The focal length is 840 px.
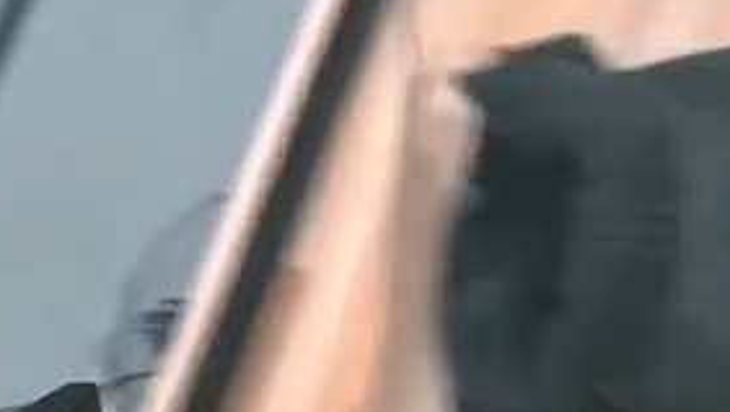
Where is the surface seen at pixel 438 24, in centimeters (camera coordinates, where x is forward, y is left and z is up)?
(46.5, -3.8, 9.6)

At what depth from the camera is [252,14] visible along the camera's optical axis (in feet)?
5.00

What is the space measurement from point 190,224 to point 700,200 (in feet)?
3.87

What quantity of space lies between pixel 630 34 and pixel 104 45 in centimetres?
130.4

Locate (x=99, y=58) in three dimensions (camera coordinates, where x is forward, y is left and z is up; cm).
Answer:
(156.0, 50.2, 27.8)

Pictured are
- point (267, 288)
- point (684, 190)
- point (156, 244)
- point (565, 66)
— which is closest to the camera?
point (684, 190)

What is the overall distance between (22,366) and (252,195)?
111.9 cm

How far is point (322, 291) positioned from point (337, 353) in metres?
0.03

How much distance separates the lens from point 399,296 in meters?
0.42

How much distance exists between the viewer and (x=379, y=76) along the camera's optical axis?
0.46 metres

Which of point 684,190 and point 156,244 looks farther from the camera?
point 156,244

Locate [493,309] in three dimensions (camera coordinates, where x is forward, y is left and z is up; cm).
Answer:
(36.7, -5.4, -4.5)

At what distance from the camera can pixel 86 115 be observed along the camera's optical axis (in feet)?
5.00

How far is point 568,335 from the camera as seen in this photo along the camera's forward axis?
33.9cm

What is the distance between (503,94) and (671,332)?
0.13 meters

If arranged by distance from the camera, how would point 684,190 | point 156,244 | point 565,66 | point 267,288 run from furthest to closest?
point 156,244 > point 267,288 > point 565,66 > point 684,190

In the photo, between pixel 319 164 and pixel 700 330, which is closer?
pixel 700 330

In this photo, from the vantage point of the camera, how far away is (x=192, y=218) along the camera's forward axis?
141.4 cm

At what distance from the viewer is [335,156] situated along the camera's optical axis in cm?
45.5

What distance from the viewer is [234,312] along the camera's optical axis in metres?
0.43

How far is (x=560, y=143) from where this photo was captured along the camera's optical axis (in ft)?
1.18

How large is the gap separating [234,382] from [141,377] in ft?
3.21
